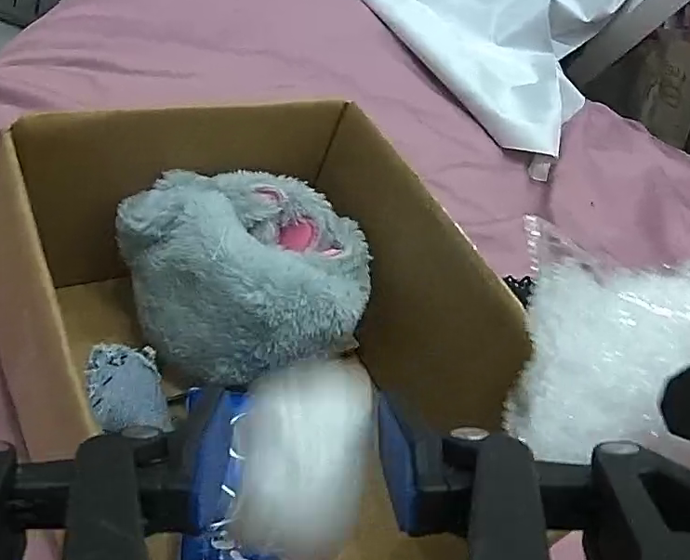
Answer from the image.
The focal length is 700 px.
[request] What is the depth value of the grey plush toy @ [245, 269]? No need to be exact. Use a full sentence.
[reply] The grey plush toy @ [245, 269] appears at a camera distance of 24 centimeters.
[request] Give me the depth of the open cardboard box @ [18, 214]. No need to be exact. Use a full sentence.
[reply] Judging by eye, the open cardboard box @ [18, 214] is 20 centimeters from the camera.
[request] If I'm looking through this camera, how far away is point [13, 272]? No need to be exact. Use a full sentence.
[reply] From where the picture was taken, point [13, 272] is about 21 centimeters away.
[request] Pick the farther one: point [249, 93] or point [625, 176]. Use a full sentence.
[reply] Of point [249, 93] and point [625, 176], the more remote from the camera is point [625, 176].
[request] How much is the distance from the open cardboard box @ [18, 214] to the grey plush toy @ [245, 269]? No need to be exact. Reply in plain English.
[reply] Straight-line distance, the open cardboard box @ [18, 214] to the grey plush toy @ [245, 269]: 8 centimeters.
